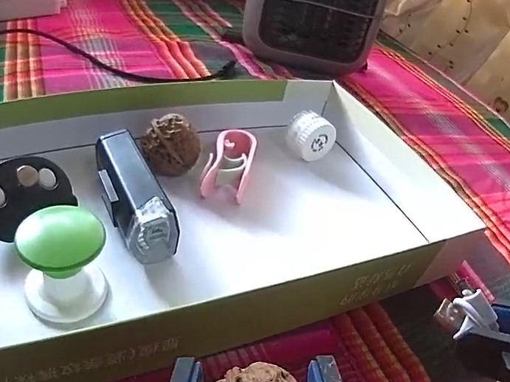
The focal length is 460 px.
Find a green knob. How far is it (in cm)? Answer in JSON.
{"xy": [60, 245], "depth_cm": 14.5}
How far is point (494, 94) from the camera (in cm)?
84.4
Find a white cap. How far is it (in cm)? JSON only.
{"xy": [311, 135], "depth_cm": 25.4}
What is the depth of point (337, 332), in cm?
18.8
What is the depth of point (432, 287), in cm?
22.1
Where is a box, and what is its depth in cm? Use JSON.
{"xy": [181, 336], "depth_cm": 14.6}
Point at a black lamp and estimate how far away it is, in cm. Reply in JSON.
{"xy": [136, 198], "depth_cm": 17.7}
